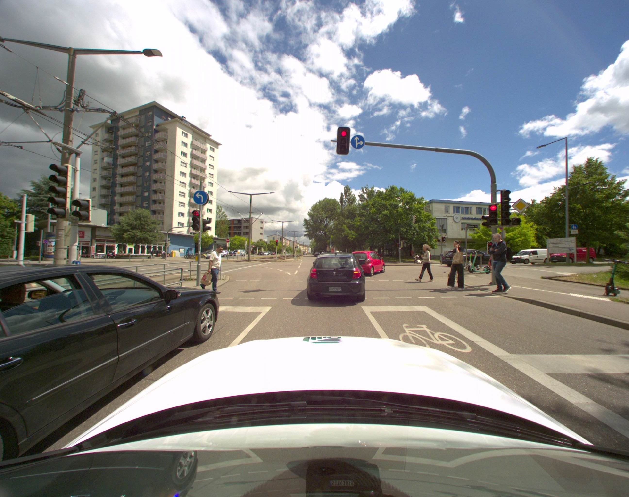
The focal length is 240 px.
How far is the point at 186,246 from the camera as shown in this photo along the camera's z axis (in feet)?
202

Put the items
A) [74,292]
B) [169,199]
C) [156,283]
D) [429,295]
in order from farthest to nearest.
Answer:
[169,199] → [429,295] → [156,283] → [74,292]

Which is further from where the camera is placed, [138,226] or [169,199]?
[169,199]

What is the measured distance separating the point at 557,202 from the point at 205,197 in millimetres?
26488

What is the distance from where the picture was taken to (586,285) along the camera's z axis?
11053mm

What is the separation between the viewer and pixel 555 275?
42.4ft

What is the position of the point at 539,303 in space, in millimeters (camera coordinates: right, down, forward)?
(5728, 1433, 6103)

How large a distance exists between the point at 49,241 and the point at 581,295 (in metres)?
55.0

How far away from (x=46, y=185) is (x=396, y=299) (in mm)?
82853

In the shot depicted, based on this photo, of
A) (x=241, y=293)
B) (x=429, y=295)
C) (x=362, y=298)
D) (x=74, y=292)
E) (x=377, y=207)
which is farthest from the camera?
(x=377, y=207)

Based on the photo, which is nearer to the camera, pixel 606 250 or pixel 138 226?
pixel 138 226

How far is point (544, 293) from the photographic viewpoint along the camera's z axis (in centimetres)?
750

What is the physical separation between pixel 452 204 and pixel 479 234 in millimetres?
6748

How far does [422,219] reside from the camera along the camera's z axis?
36.2 m

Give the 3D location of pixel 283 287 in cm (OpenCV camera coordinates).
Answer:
(-140, 158, 930)

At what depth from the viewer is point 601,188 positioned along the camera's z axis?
62.1 ft

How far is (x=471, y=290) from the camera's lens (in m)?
8.20

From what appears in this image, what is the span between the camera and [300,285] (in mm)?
10163

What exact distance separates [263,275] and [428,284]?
8.96 metres

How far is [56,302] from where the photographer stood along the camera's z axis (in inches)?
87.9

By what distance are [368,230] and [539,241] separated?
2927 cm

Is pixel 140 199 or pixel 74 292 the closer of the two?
pixel 74 292

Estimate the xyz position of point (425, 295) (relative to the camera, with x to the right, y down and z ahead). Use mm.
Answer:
(3414, 1525, 7553)
